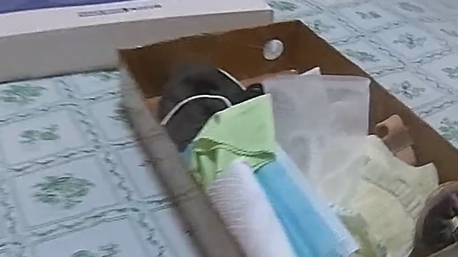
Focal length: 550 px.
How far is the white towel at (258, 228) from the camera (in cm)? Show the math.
Actual size ≈ 2.9 cm
Opposite edges: (237, 241), (277, 218)
Apparent size = √((277 - 237)² + (241 - 218)²) = 46 px
Depth = focal length · actual size / apparent size = 550 · 2.9 / 46 = 34.7 cm
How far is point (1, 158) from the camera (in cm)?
49.5
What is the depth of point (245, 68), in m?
0.592
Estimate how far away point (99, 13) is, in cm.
60.7
